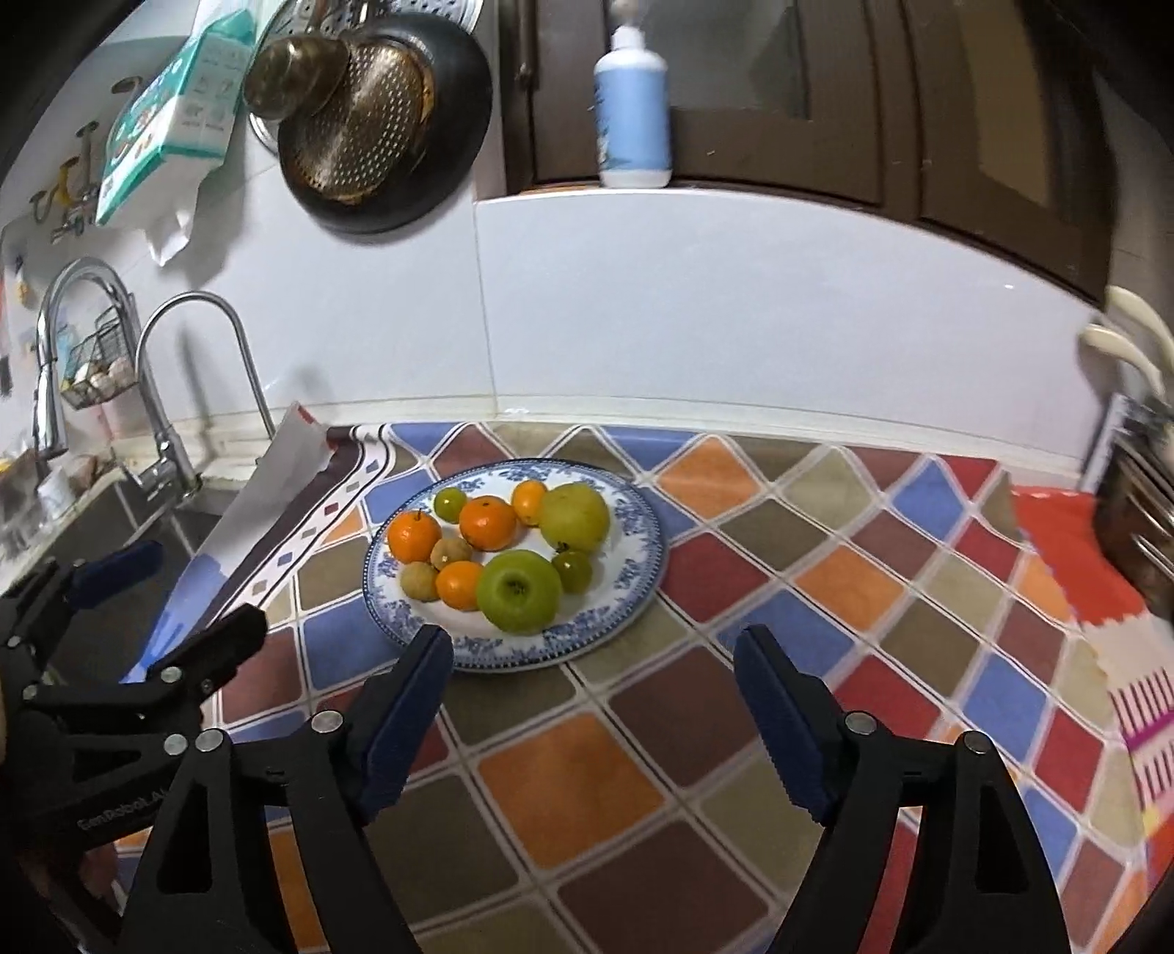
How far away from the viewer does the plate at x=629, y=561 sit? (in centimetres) about 30.0 cm
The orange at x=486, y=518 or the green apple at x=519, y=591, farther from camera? the orange
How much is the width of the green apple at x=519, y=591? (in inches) about 1.8 in
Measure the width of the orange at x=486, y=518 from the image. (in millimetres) about 41 mm
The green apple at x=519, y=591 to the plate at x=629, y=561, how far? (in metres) about 0.087 m
